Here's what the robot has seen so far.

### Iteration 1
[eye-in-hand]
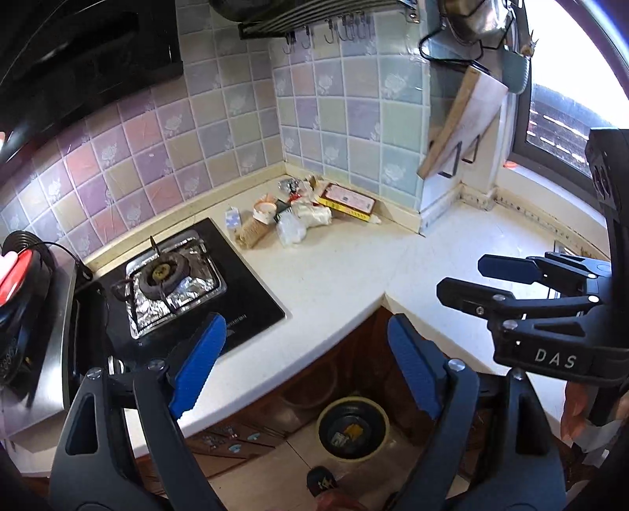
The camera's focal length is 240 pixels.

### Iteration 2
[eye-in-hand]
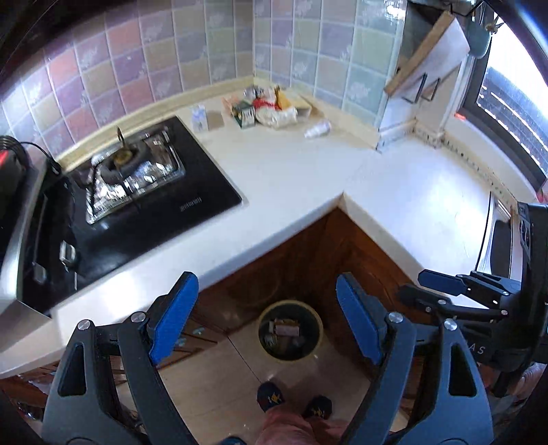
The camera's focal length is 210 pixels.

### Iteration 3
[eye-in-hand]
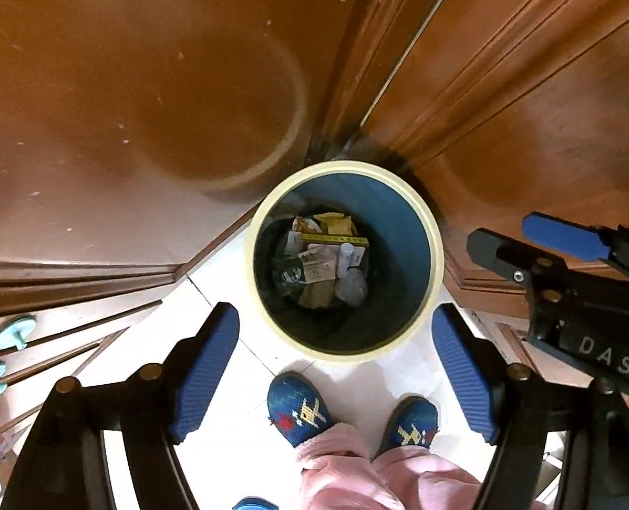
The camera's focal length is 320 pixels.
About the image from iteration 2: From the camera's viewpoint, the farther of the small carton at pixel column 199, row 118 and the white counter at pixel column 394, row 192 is the small carton.
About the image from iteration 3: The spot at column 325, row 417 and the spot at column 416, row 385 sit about 213 millimeters from each other.
